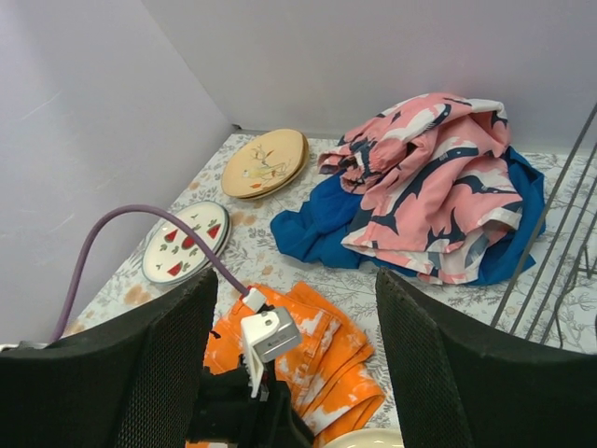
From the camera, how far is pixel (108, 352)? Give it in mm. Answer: 66 millimetres
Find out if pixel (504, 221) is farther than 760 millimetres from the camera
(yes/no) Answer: no
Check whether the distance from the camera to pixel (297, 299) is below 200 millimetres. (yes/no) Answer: no
